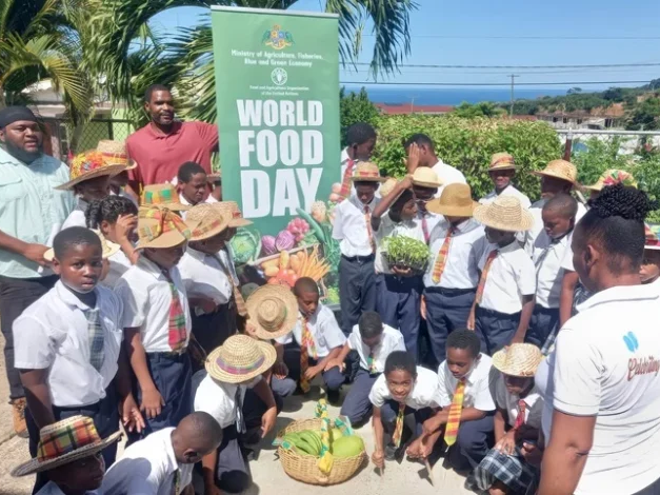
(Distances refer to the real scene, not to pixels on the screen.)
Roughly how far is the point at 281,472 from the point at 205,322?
1202 mm

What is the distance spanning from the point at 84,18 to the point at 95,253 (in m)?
7.31

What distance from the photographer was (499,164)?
5485mm

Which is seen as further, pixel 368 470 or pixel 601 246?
pixel 368 470

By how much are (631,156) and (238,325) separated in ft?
23.2

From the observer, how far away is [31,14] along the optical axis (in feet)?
30.7

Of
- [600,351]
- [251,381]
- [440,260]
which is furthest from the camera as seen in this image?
[440,260]

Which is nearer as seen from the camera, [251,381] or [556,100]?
[251,381]

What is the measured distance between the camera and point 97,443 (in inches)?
102

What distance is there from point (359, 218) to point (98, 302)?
2.77 metres

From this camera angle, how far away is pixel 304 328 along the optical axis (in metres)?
5.20

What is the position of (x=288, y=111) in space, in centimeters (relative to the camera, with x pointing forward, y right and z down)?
(586, -40, -135)

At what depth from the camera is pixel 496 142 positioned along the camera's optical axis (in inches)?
310

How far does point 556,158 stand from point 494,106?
1714 centimetres

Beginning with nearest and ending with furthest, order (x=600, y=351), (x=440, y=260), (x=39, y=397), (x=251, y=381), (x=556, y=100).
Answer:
(x=600, y=351) → (x=39, y=397) → (x=251, y=381) → (x=440, y=260) → (x=556, y=100)

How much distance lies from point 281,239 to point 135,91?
3.43m

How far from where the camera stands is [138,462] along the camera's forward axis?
3023 mm

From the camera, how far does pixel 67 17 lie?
9.28 meters

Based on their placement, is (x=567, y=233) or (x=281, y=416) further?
(x=281, y=416)

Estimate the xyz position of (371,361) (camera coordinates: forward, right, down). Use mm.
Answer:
(4790, 338, 935)

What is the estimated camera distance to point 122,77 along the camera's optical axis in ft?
25.5

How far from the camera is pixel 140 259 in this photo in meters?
3.66

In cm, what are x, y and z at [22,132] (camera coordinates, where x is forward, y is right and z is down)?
(403, -205, -77)
